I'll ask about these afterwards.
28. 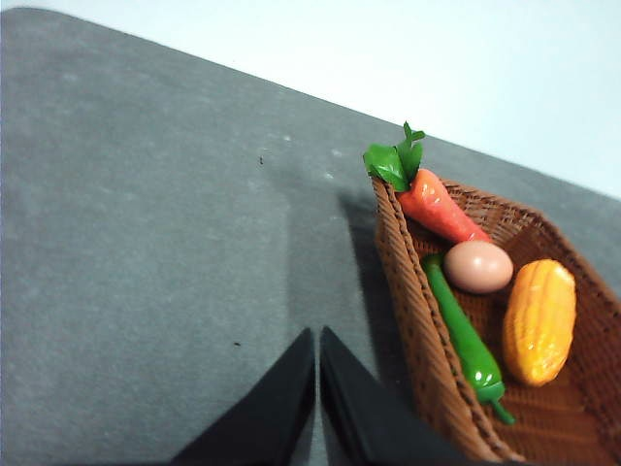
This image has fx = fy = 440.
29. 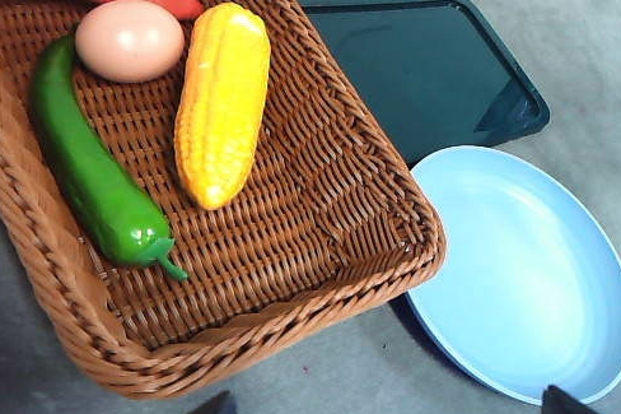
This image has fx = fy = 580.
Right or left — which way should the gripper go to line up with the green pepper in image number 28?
right

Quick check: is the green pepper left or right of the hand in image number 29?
left

